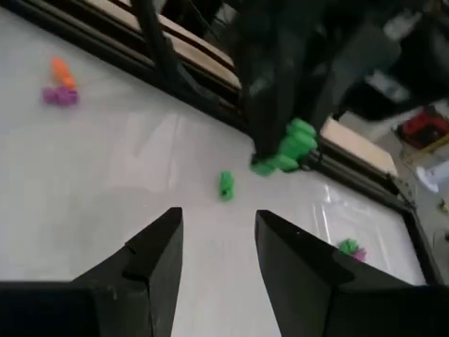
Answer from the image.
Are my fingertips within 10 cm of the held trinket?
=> yes
